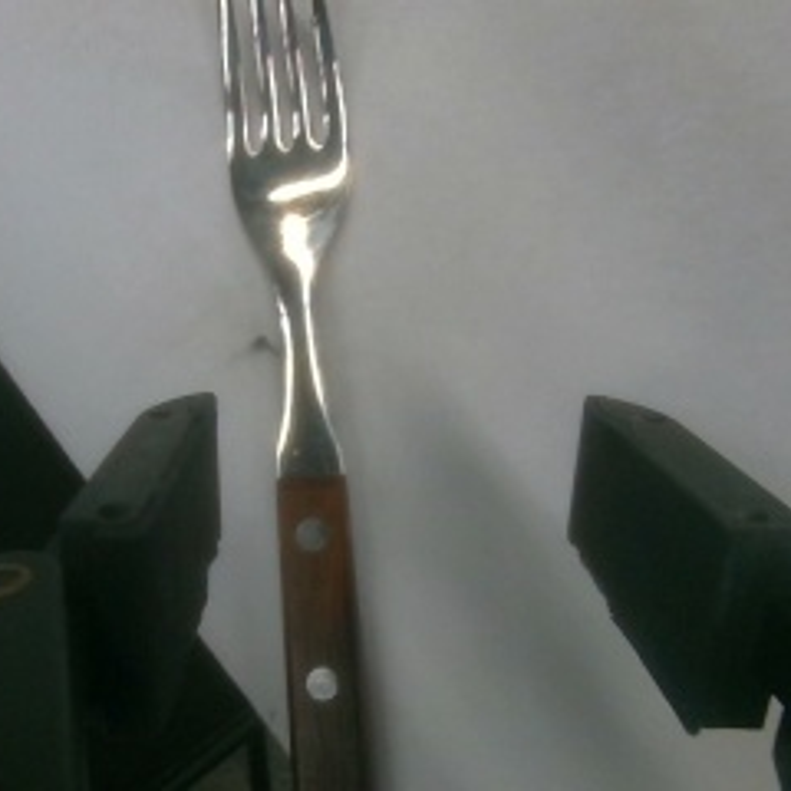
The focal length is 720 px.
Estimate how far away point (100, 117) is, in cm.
15.1
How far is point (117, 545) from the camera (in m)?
0.068
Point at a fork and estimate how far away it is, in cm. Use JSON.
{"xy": [288, 153], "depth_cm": 14.5}
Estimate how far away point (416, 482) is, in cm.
14.0
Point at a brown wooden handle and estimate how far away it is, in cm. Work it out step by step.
Pixel: (314, 525)
Endpoints: (284, 637), (353, 632)
Apparent size = sqrt((353 - 284)**2 + (637 - 632)**2) = 69 px
Actual size ~ 1.3 cm
Depth = focal length * actual size / apparent size = 720 * 1.3 / 69 = 13.6 cm
